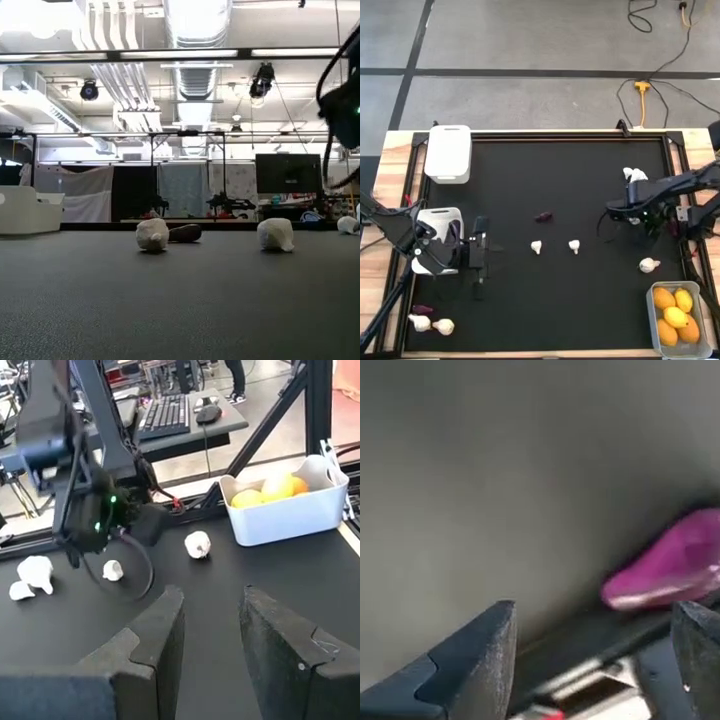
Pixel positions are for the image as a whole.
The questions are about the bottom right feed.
point [523, 617]/point [593, 703] closer to camera: point [523, 617]
point [529, 684] depth value: 189 mm
depth difference (point [386, 646] farther than point [561, 423]): 61 mm
estimated depth of point [615, 694]: 207 mm
Euclidean point [523, 617]–point [593, 703]: 71 mm
camera-to-point [536, 459] distance: 116 mm
